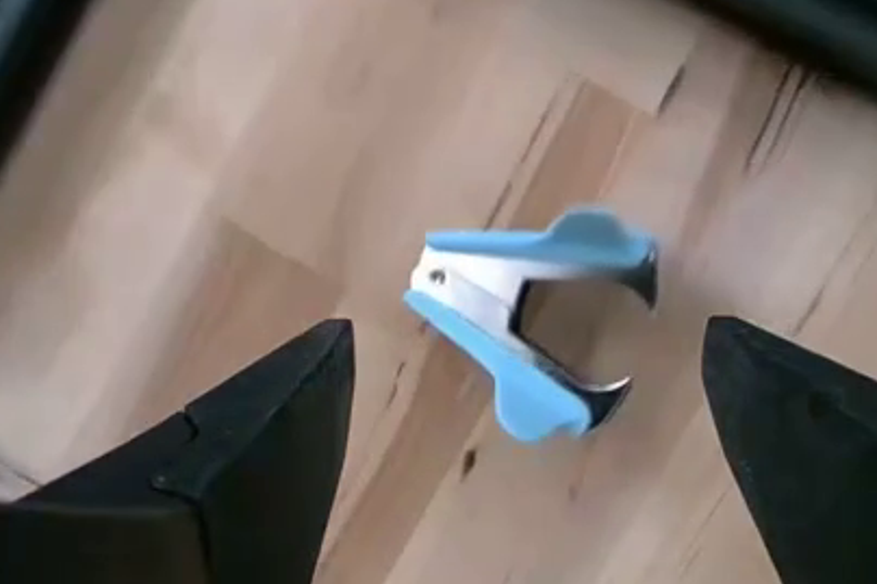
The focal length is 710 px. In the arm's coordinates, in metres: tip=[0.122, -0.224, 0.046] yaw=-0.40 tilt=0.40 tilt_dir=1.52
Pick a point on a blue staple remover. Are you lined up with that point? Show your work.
Blue staple remover: at (530, 350)
Where the gripper would land: (557, 304)
Offset right in the picture: about -0.005 m
Offset up in the picture: about -0.009 m
Picture right, in the arm's axes = (cos(yaw), sin(yaw)) = (cos(-0.40), sin(-0.40)) = (0.921, -0.389)
Picture up, in the arm's axes = (-sin(yaw), cos(yaw)) = (0.389, 0.921)
Move = offset right * picture right + offset up * picture up = -0.005 * (0.921, -0.389) + (-0.009) * (0.389, 0.921) = (-0.008, -0.006) m
New position = tip + move = (0.122, -0.224) + (-0.008, -0.006) = (0.114, -0.230) m
Distance to move = sqrt((-0.008)^2 + (-0.006)^2) = 0.010 m
Lined up (within 0.02 m)? 0.010 < 0.02, so yes
